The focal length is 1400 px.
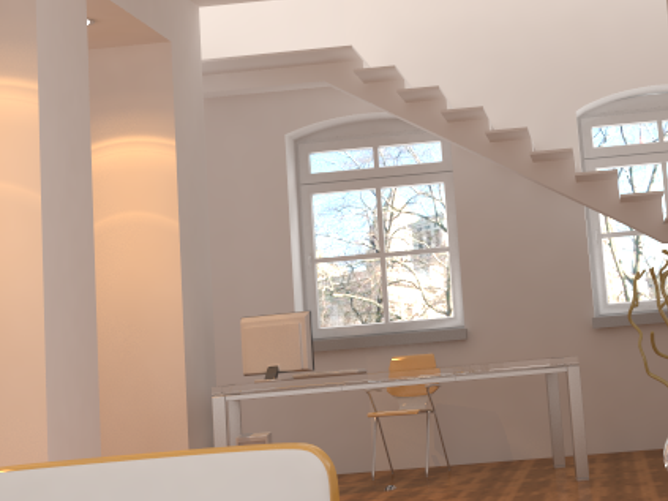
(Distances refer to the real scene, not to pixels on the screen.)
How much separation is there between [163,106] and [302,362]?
1899 mm

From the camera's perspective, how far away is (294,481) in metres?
3.30

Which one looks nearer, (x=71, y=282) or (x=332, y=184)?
(x=71, y=282)

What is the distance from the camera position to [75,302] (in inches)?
291

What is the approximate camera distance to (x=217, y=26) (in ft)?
37.0

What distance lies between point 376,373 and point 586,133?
3.33m

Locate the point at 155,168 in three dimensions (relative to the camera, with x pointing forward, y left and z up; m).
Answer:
(9.28, 1.15, 0.54)

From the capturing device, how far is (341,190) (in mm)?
11333

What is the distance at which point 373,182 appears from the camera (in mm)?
11287

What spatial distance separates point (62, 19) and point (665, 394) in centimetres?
541

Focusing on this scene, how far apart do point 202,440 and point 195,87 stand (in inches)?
93.4

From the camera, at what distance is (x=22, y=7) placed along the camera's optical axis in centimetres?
712

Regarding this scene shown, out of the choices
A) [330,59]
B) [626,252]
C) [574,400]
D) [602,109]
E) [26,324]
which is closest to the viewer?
[26,324]

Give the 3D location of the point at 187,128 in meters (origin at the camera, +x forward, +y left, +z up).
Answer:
(9.54, 0.98, 0.82)

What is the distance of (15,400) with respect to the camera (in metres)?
6.99

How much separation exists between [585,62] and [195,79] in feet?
9.98

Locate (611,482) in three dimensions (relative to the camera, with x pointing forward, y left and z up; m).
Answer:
(8.32, -1.64, -1.37)

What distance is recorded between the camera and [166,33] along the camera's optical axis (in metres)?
9.23

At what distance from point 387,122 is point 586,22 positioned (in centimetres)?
181

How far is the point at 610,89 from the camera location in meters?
10.6

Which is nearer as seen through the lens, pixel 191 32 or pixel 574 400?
pixel 574 400

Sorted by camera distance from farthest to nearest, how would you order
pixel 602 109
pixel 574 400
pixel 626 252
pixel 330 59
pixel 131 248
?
pixel 626 252
pixel 602 109
pixel 330 59
pixel 131 248
pixel 574 400
